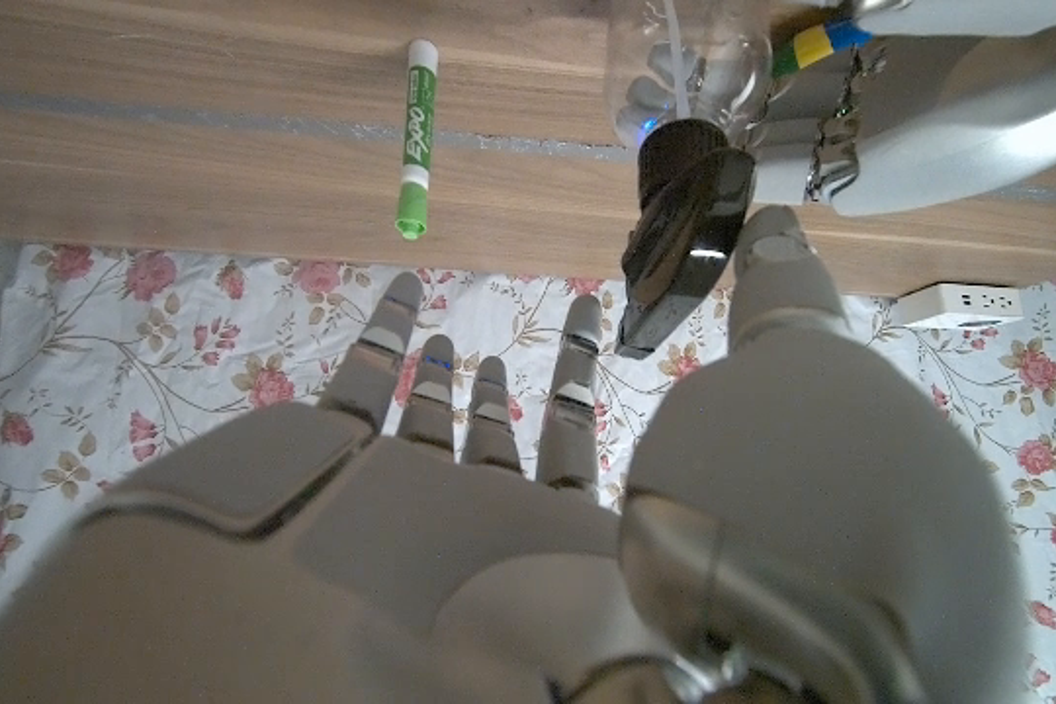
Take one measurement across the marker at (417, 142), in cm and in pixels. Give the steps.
Physical size ≈ 12.2 cm
Edges: (410, 239), (425, 40)
Size in pixels = √((425 - 410)² + (239 - 40)²) = 200 px
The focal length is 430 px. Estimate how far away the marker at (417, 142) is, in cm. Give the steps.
Depth = focal length · physical size / size in pixels = 430 · 12.2 / 200 = 26.2 cm
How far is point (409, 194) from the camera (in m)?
0.257
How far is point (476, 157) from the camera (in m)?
0.383
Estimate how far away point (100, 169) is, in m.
0.397
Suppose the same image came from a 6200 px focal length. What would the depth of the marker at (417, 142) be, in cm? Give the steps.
Depth = focal length · physical size / size in pixels = 6200 · 12.2 / 200 = 378.2 cm
